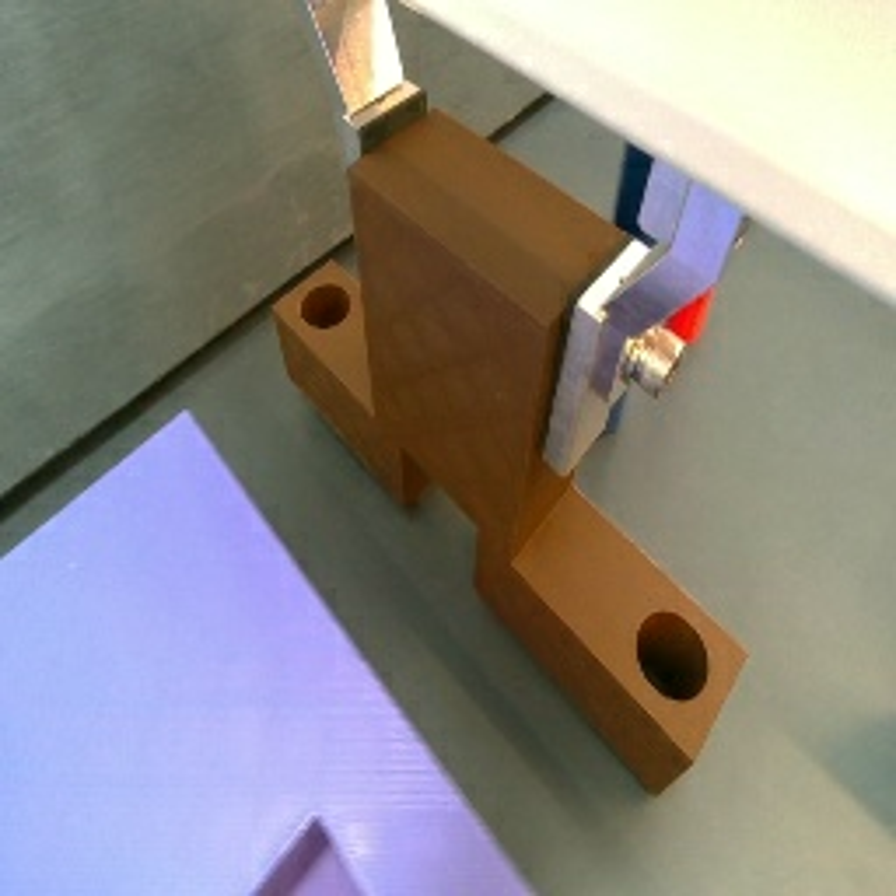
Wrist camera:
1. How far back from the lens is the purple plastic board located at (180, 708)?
Around 12.5 centimeters.
